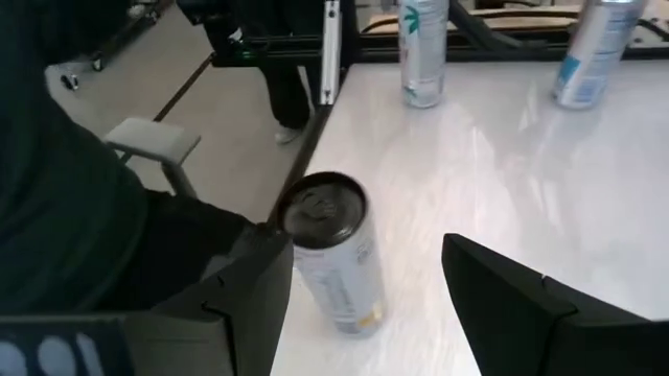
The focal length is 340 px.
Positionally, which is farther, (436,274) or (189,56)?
(189,56)

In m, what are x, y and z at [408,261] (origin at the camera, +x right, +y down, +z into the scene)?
(0.069, 0.072, 0.334)

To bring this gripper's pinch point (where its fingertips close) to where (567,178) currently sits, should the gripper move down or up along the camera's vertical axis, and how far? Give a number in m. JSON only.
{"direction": "up", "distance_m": 0.031}

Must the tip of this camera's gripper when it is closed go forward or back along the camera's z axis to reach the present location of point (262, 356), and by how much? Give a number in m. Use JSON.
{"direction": "back", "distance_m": 0.033}

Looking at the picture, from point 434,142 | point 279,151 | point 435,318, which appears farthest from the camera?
point 279,151

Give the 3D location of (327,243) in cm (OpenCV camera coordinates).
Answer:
(-0.6, 2.9, 17.9)

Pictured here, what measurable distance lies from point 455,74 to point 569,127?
6.96 inches

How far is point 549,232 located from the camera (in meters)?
0.327

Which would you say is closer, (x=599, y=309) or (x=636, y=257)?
(x=599, y=309)

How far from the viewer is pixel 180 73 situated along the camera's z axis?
2410 millimetres

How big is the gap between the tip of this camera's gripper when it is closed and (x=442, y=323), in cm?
22.2

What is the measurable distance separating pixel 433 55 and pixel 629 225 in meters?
0.270

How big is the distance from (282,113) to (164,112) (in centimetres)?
98.5

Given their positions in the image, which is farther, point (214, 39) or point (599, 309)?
point (214, 39)

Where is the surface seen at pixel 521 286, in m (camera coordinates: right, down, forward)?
(0.038, 0.020, 0.069)

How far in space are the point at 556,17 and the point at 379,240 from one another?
46.6 cm

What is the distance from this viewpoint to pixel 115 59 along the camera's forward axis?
280.5cm

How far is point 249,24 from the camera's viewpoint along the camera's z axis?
0.613 metres

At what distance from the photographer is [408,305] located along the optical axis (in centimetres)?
30.6

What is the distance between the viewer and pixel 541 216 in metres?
0.338

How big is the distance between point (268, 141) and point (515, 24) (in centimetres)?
139.7

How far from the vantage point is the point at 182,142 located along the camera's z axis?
0.513 metres

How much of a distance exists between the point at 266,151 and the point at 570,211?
151.9cm

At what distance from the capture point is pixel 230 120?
1.961 meters

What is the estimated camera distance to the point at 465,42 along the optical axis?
52.6 centimetres

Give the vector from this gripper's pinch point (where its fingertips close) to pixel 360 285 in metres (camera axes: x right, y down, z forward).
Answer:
(0.003, 0.044, 0.109)

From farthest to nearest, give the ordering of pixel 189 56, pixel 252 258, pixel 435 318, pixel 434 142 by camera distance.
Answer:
pixel 189 56 → pixel 434 142 → pixel 435 318 → pixel 252 258
